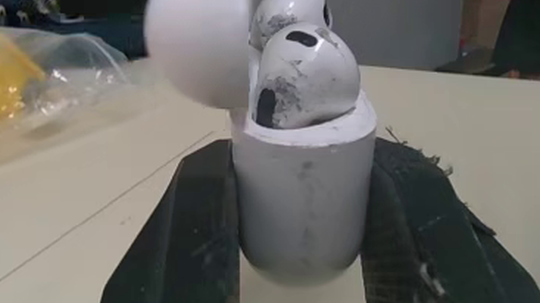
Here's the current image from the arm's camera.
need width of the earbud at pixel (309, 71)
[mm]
approximately 13mm

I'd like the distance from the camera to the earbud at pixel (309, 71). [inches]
approximately 2.8in

